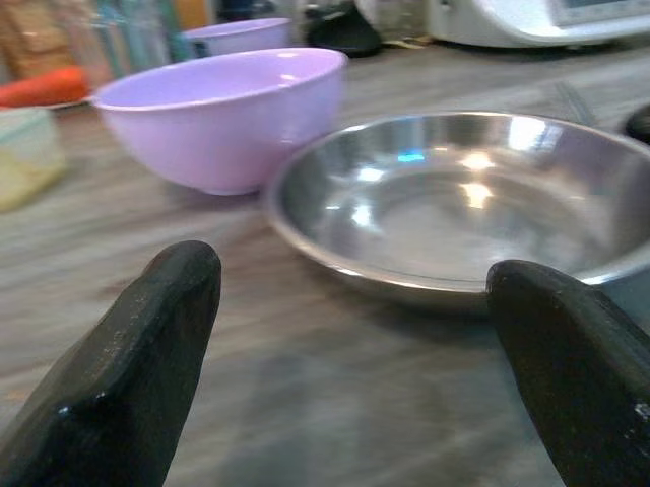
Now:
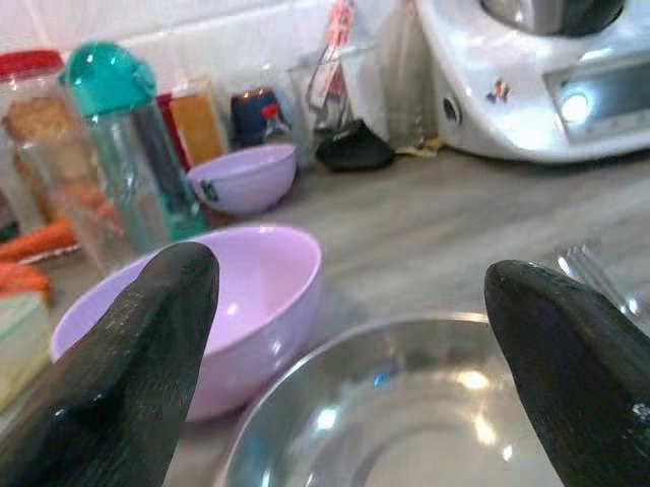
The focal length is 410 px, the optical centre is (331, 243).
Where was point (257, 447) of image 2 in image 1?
[291, 186]
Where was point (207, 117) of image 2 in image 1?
out of view
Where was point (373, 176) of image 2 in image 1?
[361, 60]
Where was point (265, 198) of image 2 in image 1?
hidden
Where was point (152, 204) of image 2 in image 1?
[155, 35]
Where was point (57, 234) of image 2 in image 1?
[31, 91]
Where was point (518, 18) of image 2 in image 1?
out of view
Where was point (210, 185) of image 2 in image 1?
[202, 44]
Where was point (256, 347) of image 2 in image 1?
[292, 103]
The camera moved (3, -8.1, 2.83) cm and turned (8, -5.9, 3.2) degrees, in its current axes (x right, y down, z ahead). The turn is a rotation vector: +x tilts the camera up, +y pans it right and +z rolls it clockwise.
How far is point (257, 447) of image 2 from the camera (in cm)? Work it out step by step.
In image 1: (291, 186)
Lens distortion: small
Without the rotation = (291, 186) rotated by (-8, 5.9, -3.2) degrees = (332, 245)
Disparity in y = 245 - 447 = -202 px
Pixels from centre = 245 - 243 = 2 px
Depth = (focal length * move down - pixels from centre * move ahead) / disparity = (410 * (-8.1) - 2 * 2.83) / (-202) = (-3321 - 5.66) / (-202) = -3326.66 / (-202) = 16.5 cm
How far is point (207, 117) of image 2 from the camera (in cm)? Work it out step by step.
In image 1: out of view, so can't triangulate
Depth by eye ~ 53.7 cm
